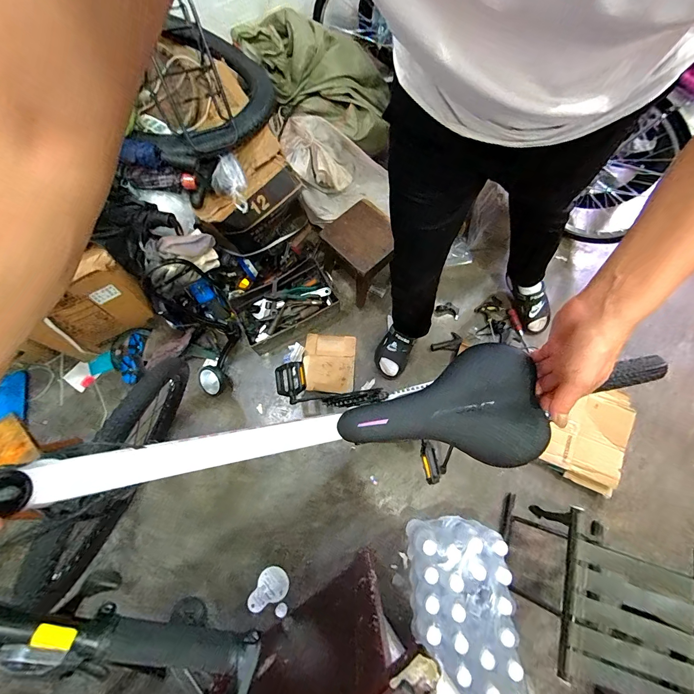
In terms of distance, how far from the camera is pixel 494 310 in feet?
4.21

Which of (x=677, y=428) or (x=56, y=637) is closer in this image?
(x=56, y=637)

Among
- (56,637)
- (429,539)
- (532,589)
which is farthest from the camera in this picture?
(532,589)

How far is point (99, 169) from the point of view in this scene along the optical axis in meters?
0.23

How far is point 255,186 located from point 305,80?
640mm

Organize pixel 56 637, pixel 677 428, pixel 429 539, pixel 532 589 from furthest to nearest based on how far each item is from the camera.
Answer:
1. pixel 677 428
2. pixel 532 589
3. pixel 429 539
4. pixel 56 637

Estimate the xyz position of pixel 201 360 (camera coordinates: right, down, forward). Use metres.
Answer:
(-0.544, 0.052, 1.218)

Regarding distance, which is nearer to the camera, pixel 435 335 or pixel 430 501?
pixel 430 501

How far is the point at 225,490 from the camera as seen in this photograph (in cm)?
109.9

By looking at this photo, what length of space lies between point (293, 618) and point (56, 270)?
1.11 metres

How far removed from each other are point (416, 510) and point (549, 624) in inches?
19.33

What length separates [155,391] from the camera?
0.72 metres

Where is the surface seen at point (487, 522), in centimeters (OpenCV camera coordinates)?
(45.2, 56.2, 104.7)

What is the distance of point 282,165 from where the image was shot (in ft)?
3.42

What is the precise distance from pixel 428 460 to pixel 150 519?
937mm

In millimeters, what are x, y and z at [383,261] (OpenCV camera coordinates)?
(127, -297, 1138)

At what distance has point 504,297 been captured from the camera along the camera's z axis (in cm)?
129.6

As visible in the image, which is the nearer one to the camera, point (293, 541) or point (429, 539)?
point (429, 539)

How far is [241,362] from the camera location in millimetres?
1228

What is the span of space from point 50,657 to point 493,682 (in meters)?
0.92

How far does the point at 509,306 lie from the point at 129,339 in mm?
1451

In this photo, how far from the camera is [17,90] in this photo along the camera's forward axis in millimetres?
185

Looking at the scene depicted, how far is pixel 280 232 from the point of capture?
128.0 centimetres
